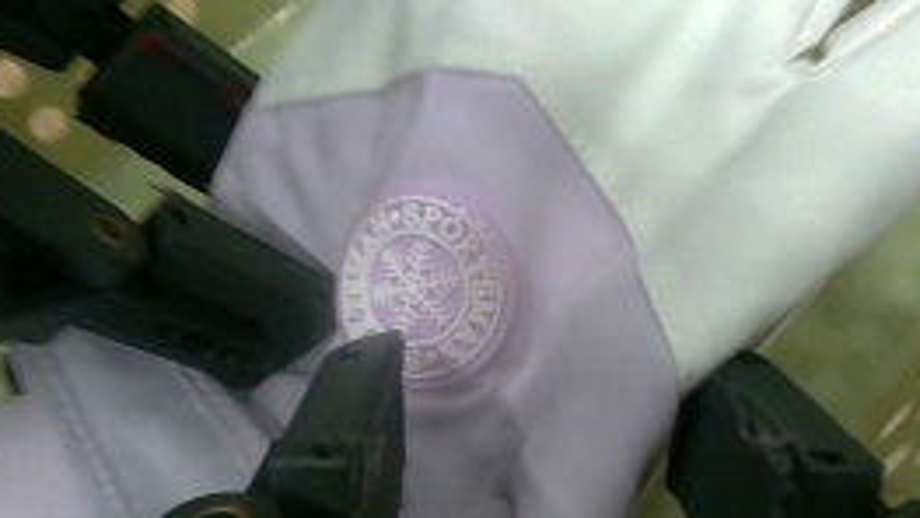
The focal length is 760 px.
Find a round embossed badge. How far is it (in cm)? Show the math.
Pixel: (425, 267)
Edge pixels: (426, 197), (426, 383)
Size in the image = 383 - 197 = 186 px
True size ≈ 2.3 cm
Depth = focal length * true size / size in the image = 760 * 2.3 / 186 = 9.4 cm
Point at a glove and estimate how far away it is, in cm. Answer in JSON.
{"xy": [582, 145], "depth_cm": 9.1}
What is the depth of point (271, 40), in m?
0.21
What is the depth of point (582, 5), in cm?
9.2
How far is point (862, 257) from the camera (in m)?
0.17
